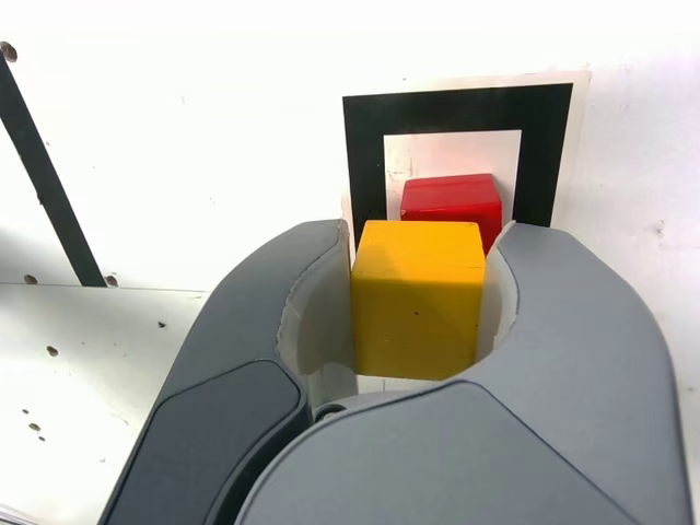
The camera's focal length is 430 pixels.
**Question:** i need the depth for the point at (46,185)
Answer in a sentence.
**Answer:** Along the camera's viewing axis, the point at (46,185) is 24.8 cm out.

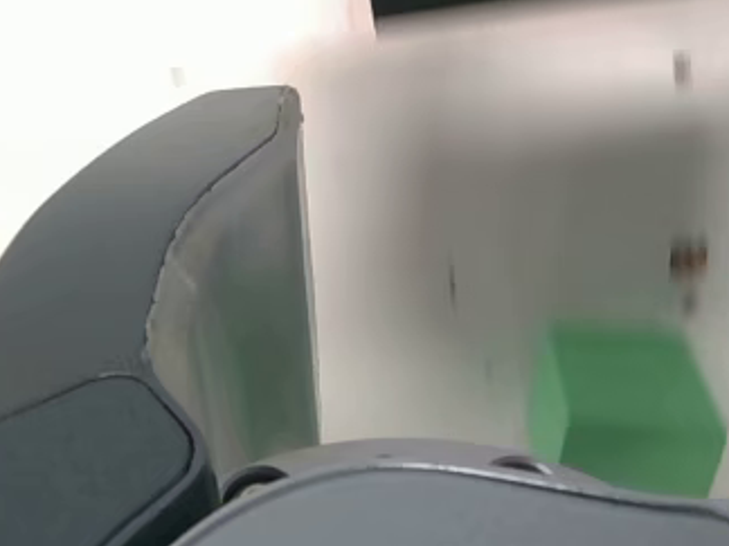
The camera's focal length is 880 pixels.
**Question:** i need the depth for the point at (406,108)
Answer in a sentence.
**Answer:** Along the camera's viewing axis, the point at (406,108) is 22.5 cm out.

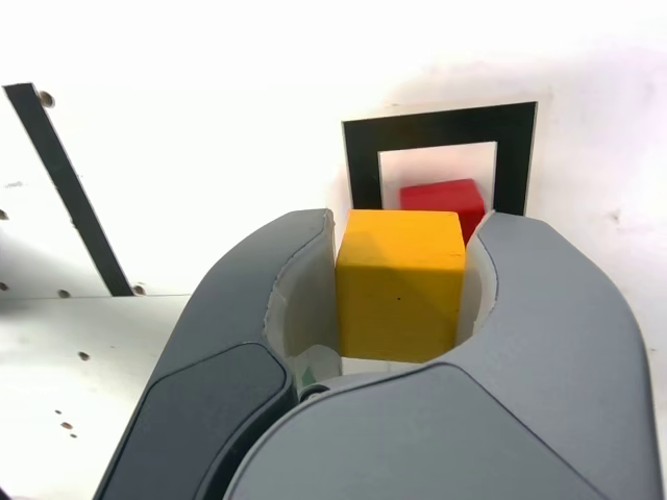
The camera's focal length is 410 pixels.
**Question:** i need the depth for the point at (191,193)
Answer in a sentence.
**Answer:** Along the camera's viewing axis, the point at (191,193) is 25.0 cm out.

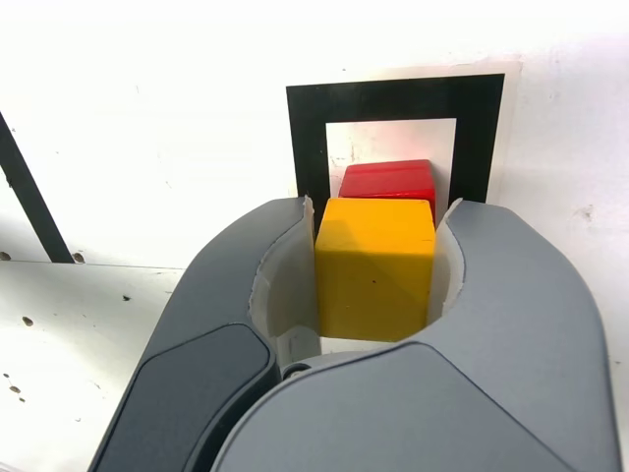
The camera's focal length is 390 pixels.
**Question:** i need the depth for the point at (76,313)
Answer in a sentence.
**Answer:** Along the camera's viewing axis, the point at (76,313) is 29.9 cm out.

